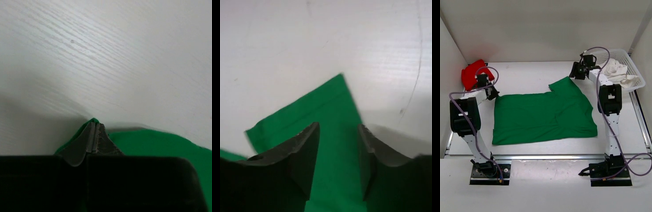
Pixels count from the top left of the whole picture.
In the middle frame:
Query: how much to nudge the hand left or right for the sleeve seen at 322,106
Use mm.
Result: left by 19 mm
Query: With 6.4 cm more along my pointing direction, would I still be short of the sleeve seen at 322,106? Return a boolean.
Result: false
